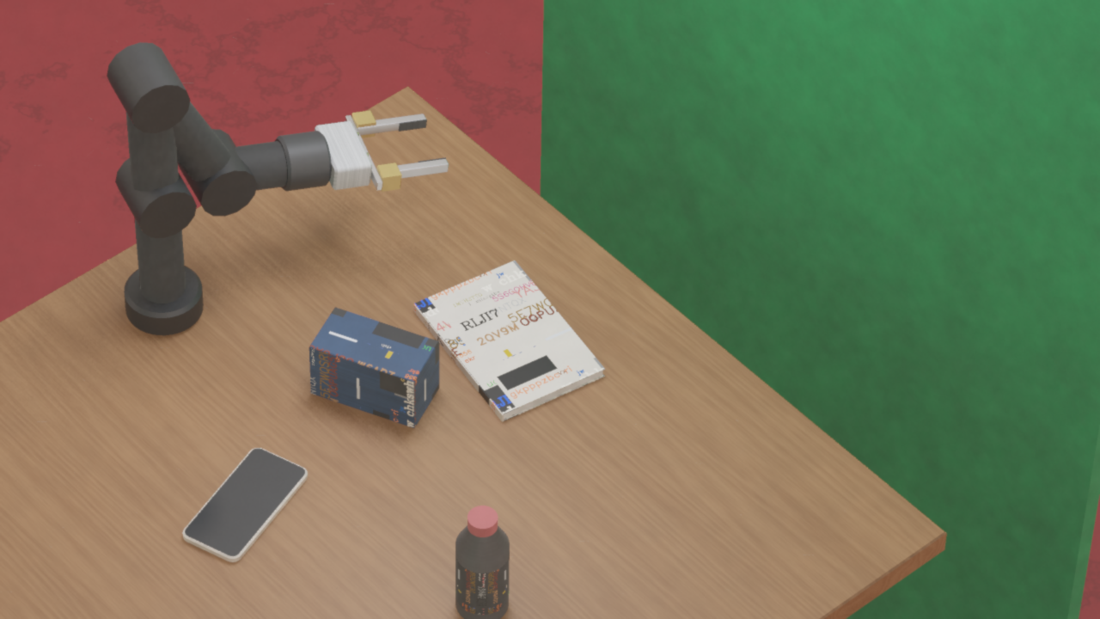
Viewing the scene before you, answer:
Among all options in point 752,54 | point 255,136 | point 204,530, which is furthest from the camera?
point 255,136

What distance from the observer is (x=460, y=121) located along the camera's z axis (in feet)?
18.80

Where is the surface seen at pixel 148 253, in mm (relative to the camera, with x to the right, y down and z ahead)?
(-421, -59, 4401)

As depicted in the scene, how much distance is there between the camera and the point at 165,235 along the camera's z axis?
4366 mm

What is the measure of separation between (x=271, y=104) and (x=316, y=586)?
161.7cm

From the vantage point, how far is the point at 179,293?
445.6 centimetres

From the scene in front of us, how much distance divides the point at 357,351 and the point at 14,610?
0.45 metres

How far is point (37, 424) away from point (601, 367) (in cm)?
59.5

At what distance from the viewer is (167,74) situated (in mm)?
4232

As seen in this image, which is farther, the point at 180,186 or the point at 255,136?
the point at 255,136

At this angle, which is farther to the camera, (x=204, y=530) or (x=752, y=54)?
(x=752, y=54)

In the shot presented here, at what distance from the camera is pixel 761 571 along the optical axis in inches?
167.69

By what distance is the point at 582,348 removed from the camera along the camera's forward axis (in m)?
4.45

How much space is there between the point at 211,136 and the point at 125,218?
125.9cm

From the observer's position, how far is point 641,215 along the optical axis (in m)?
4.91

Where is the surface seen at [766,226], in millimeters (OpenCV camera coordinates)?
(243, -93, 4701)

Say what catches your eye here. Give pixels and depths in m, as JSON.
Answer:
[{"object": "phone", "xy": [245, 505], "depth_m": 4.299}, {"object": "bottle", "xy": [482, 566], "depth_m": 4.142}]

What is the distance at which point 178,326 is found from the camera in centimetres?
446.0
